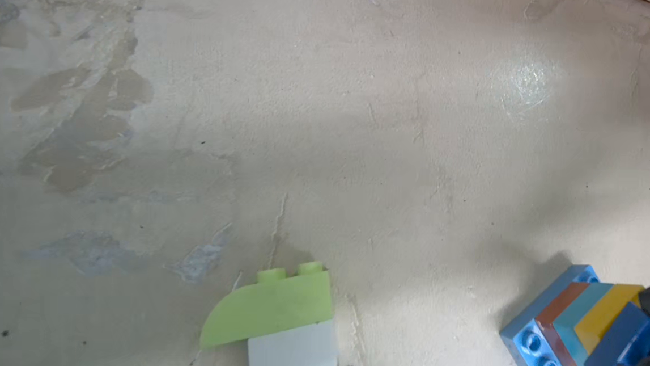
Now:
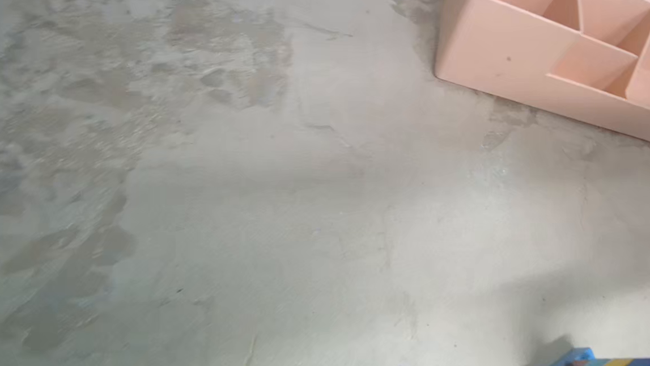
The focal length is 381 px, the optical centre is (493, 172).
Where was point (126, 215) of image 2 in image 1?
[139, 59]
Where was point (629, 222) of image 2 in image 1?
out of view
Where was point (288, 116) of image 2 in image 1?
out of view
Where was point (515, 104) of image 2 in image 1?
out of view
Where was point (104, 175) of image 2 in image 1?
[110, 12]
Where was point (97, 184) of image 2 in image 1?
[104, 22]
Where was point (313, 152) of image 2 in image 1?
[337, 6]
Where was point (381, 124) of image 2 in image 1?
out of view
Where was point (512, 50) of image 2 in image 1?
out of view
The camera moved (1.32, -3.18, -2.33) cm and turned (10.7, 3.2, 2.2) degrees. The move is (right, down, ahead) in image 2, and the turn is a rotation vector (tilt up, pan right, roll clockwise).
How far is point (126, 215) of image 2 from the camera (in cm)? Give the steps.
In image 1: (139, 59)
Lens distortion: small, but non-square pixels can throw off triangulation
Depth by eye: about 20.0 cm
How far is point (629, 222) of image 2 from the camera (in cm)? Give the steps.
In image 1: out of view, so can't triangulate
Depth by eye: about 33.8 cm
